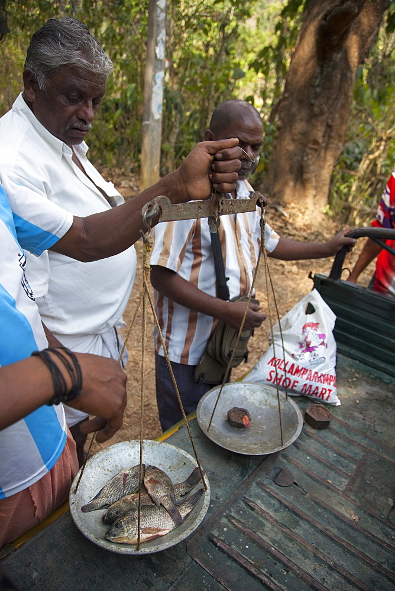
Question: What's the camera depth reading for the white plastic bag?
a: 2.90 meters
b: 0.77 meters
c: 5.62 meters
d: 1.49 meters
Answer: d

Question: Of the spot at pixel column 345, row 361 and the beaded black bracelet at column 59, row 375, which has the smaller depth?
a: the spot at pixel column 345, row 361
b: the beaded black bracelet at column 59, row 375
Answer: b

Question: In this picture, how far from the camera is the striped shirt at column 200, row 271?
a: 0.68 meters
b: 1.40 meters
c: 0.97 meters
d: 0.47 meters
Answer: b

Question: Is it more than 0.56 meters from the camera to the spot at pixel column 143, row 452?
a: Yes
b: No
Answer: a

